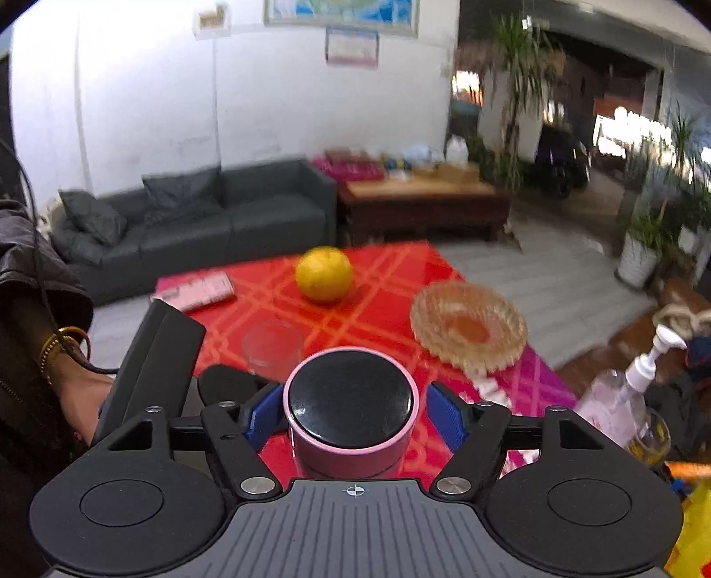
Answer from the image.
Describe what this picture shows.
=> A black gripper with blue pads holds a pink, dark-topped cylindrical object over a red-covered table with a yellow fruit and a glass dish, with a dark sofa in the background.
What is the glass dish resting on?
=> A table with a red covering
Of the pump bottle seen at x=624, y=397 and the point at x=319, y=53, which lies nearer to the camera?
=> the pump bottle seen at x=624, y=397
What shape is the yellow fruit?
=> The yellow fruit is round.
